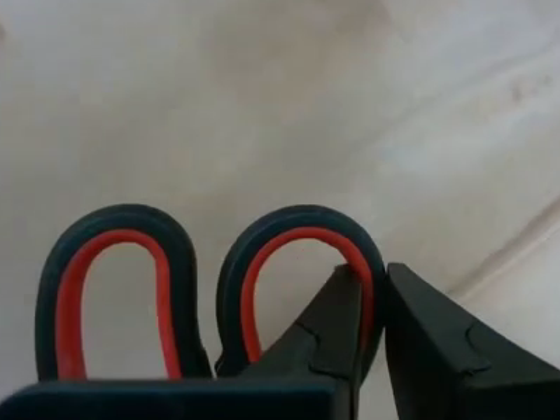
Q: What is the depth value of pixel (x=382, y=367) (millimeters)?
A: 145 mm
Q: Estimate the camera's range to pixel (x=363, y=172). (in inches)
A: 5.3 in
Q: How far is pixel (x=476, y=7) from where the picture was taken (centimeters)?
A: 13.1 cm
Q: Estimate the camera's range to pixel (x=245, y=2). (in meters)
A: 0.128 m
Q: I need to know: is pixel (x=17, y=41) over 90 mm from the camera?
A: Yes
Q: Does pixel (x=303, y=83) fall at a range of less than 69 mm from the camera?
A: No
